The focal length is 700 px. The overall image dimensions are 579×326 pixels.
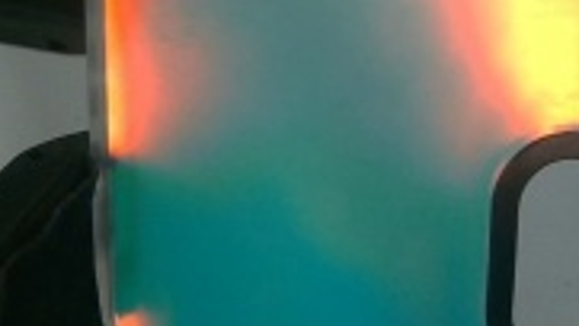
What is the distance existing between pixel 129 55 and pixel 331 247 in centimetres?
3.3

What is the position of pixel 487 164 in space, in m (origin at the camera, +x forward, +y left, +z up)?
(0.083, -0.024, 0.000)

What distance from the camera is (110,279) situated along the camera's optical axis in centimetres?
8.7

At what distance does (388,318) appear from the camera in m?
0.087

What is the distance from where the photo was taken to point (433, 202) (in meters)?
0.084

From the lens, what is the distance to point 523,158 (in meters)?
0.083

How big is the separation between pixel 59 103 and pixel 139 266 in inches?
5.25

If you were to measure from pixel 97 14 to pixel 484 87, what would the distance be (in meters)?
0.046

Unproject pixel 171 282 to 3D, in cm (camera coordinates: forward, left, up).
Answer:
(8.6, 1.4, -1.5)

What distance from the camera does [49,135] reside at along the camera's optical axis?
0.679ft

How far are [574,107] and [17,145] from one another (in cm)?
17.1

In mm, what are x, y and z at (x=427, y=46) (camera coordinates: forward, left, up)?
(81, -16, 14)

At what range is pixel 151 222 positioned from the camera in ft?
0.279

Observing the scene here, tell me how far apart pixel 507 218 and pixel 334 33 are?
0.101 ft

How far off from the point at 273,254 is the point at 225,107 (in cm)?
1.9

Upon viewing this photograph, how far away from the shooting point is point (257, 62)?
8.1 centimetres

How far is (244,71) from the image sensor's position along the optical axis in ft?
0.267

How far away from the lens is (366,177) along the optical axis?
8.3cm
